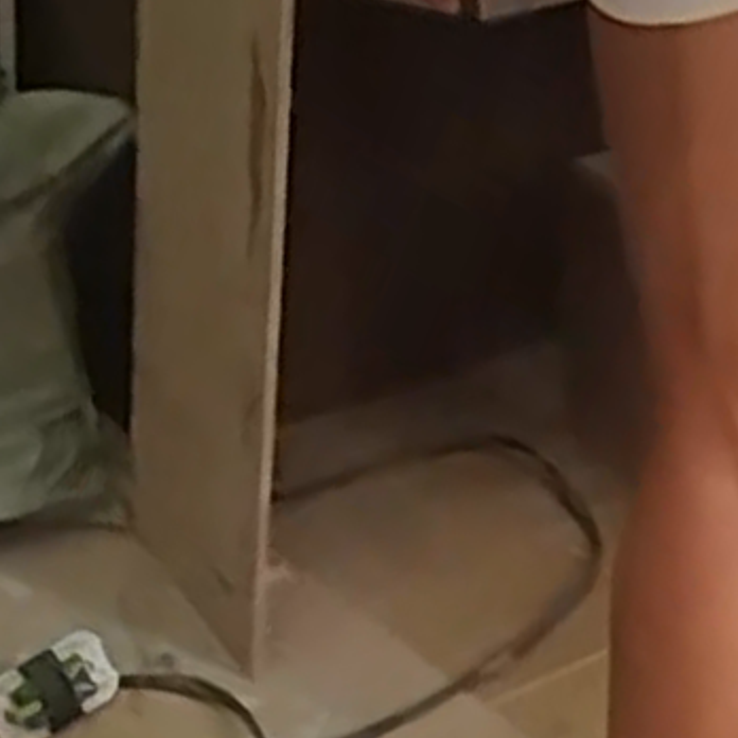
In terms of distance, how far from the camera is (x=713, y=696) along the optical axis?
14.25 inches

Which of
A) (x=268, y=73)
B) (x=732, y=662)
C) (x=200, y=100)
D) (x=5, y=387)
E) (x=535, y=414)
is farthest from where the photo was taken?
(x=535, y=414)

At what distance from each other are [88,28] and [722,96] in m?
1.611

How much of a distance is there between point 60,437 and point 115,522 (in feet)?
0.367

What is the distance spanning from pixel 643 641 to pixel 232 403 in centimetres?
98.6

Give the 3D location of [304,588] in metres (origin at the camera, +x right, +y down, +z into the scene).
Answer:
(-0.065, 0.221, 1.523)

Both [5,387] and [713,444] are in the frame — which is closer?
[713,444]

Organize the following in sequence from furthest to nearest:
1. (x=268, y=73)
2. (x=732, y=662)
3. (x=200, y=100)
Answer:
(x=200, y=100), (x=268, y=73), (x=732, y=662)

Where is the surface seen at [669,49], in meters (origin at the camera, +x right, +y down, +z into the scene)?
(0.060, -0.063, 0.312)

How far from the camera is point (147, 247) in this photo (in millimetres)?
1483

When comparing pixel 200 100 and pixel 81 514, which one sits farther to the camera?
pixel 81 514

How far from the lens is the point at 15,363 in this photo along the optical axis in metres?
1.620

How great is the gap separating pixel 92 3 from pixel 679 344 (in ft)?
5.238

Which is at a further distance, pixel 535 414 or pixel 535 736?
pixel 535 414

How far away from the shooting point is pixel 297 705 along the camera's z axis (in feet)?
4.645

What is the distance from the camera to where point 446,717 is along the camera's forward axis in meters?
1.325

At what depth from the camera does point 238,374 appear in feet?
4.393

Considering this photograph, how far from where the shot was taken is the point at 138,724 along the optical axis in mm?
1347

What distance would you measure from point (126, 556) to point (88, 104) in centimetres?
47.3

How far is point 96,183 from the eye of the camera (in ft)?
5.710

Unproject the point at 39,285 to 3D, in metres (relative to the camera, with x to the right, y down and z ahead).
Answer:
(-0.356, -0.090, 1.634)

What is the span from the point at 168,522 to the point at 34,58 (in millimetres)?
610

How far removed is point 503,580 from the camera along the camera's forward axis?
1599 mm
